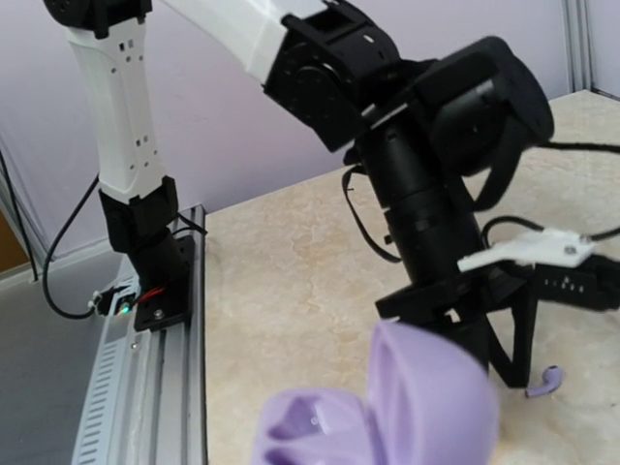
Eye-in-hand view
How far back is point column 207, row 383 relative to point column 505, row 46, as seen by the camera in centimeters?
18.3 centimeters
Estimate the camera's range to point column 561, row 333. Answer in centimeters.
37.5 centimeters
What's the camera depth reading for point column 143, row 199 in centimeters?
53.1 centimeters
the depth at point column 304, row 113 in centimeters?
31.1 centimeters
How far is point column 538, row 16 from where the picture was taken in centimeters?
78.5 centimeters
